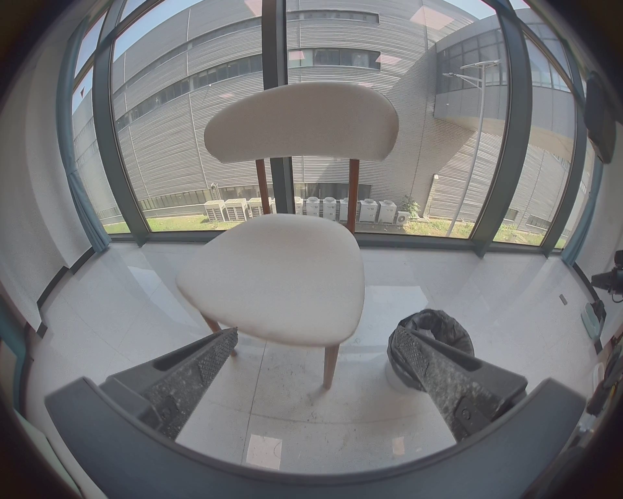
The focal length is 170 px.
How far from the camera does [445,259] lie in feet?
3.184

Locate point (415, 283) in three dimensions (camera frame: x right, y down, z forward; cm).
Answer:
(57.6, 18.3, 83.5)

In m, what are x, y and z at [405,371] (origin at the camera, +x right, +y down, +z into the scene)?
(0.220, 0.284, 0.309)

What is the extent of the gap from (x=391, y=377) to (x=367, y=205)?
0.914 meters

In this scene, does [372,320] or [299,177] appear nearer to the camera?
[372,320]

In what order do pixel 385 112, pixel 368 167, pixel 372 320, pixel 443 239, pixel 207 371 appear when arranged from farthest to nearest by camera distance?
pixel 443 239, pixel 368 167, pixel 372 320, pixel 385 112, pixel 207 371

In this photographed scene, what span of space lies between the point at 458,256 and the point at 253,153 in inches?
55.18

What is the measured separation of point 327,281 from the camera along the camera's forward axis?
296 millimetres

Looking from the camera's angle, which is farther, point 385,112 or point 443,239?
point 443,239

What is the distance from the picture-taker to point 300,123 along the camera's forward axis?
32.0 cm

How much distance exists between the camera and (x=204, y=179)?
0.952 meters

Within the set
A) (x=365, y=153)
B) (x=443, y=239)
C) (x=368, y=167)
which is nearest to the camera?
(x=365, y=153)

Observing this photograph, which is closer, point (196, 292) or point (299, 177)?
point (196, 292)

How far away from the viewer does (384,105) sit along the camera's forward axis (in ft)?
0.798

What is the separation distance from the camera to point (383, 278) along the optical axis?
87.6 cm

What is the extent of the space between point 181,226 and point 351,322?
4.872ft

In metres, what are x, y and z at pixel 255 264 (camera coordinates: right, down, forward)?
(-0.113, 0.029, 0.337)

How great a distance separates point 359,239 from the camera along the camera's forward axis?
3.518 feet

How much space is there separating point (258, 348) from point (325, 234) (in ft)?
1.717

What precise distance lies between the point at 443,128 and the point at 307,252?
1086 millimetres

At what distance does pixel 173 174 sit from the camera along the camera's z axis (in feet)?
3.119

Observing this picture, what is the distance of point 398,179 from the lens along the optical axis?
0.904 meters

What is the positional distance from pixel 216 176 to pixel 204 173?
0.313ft
